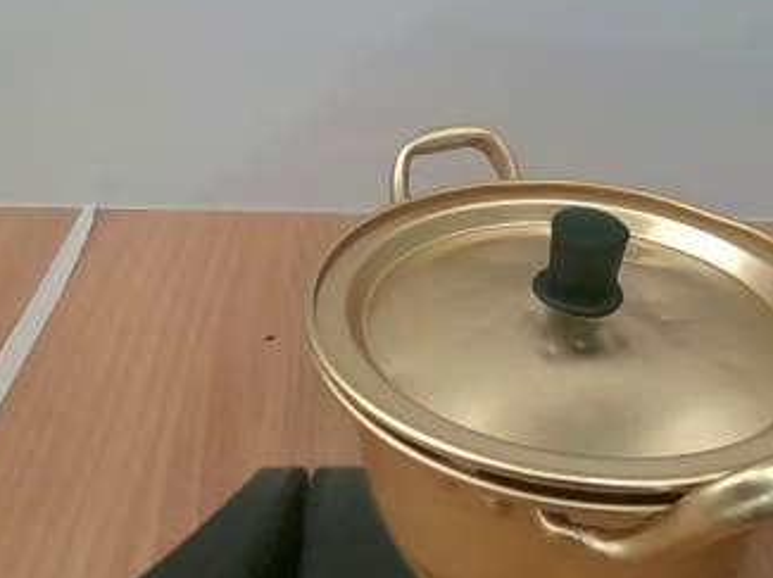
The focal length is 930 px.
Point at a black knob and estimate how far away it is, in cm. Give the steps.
Position in the image: (583, 262)
Endpoints: (571, 312), (600, 211)
Apparent size = √((600 − 571)² + (312 − 211)²) = 105 px
True size ≈ 3.1 cm
Distance = focal length × true size / apparent size = 930 × 3.1 / 105 = 27.5 cm
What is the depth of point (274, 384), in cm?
36.4
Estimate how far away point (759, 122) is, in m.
0.471
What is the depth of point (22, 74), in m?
0.448
